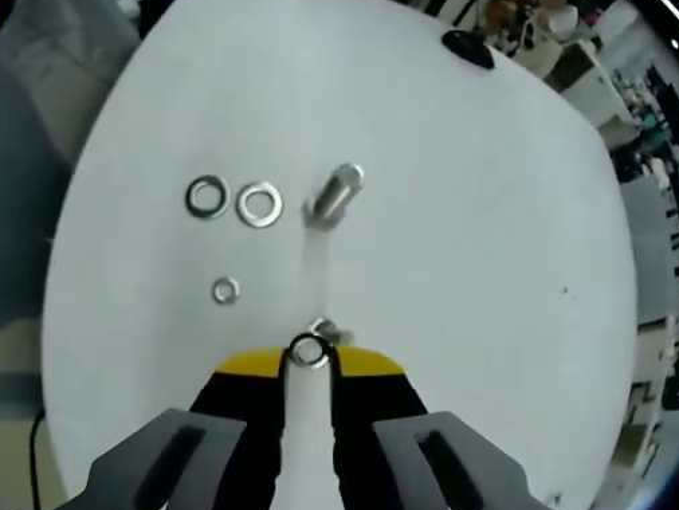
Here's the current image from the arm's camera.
How wide must the gripper open to fit around the small washer at [260, 187], in inches? Format: JSON
Answer:
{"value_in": 1.4}
